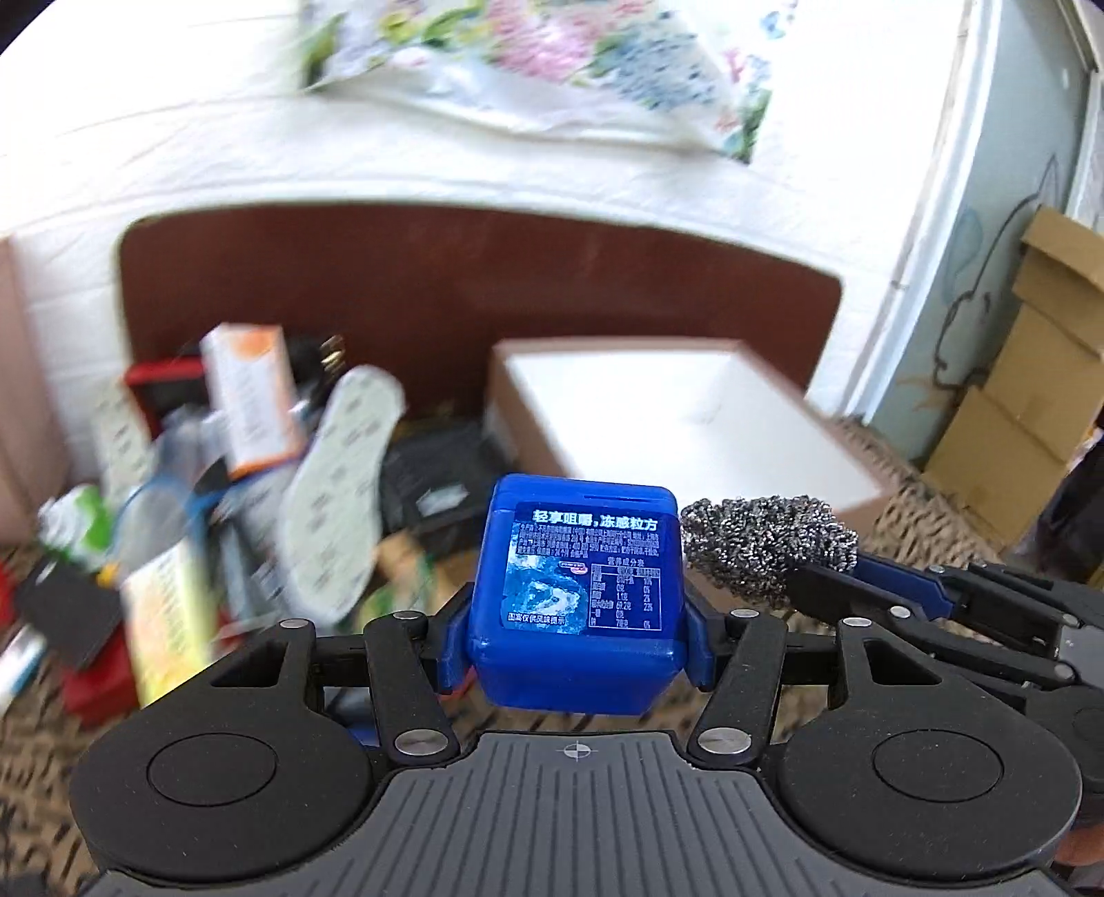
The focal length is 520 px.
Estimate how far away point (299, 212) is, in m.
0.347
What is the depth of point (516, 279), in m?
0.470
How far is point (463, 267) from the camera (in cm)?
44.1
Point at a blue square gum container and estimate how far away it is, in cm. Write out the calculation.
Location: (577, 605)
Opposite edges: (475, 587), (682, 605)
Size in pixels = sqrt((682 - 475)**2 + (605 - 587)**2) = 208 px
Actual size ~ 5.0 cm
Distance = focal length * actual size / size in pixels = 520 * 5.0 / 208 = 12.5 cm
